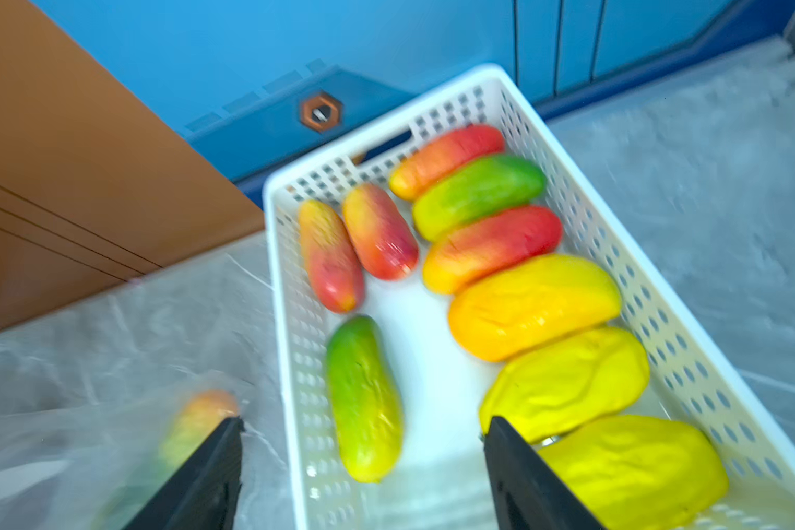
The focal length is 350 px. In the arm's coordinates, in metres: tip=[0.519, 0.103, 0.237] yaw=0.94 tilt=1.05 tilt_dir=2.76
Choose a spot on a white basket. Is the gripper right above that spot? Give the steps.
White basket: at (428, 509)
Where the gripper would land: (475, 453)
Error right in the image ≈ -0.040 m
Error up in the image ≈ -0.035 m
Image right, in the arm's axes = (cos(yaw), sin(yaw)) = (cos(0.94), sin(0.94)) = (0.590, 0.808)
Image up, in the arm's axes = (-sin(yaw), cos(yaw)) = (-0.808, 0.590)
Move = error right * image right + error up * image up = -0.040 * (0.590, 0.808) + (-0.035) * (-0.808, 0.590) = (0.005, -0.053) m
New position = tip + move = (0.519, 0.103) + (0.005, -0.053) = (0.524, 0.050) m
Distance to move = sqrt(0.005^2 + (-0.053)^2) = 0.053 m
Lined up (within 0.02 m)? 0.053 >= 0.02, so no
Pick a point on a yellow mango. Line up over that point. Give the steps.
Yellow mango: at (574, 380)
Where the gripper would land: (475, 453)
Error right in the image ≈ 0.075 m
Error up in the image ≈ 0.038 m
Image right, in the arm's axes = (cos(yaw), sin(yaw)) = (cos(0.94), sin(0.94)) = (0.590, 0.808)
Image up, in the arm's axes = (-sin(yaw), cos(yaw)) = (-0.808, 0.590)
Move = error right * image right + error up * image up = 0.075 * (0.590, 0.808) + 0.038 * (-0.808, 0.590) = (0.014, 0.083) m
New position = tip + move = (0.519, 0.103) + (0.014, 0.083) = (0.533, 0.186) m
Distance to move = sqrt(0.014^2 + 0.083^2) = 0.084 m
Already lined up (within 0.02 m)? 0.084 >= 0.02, so no
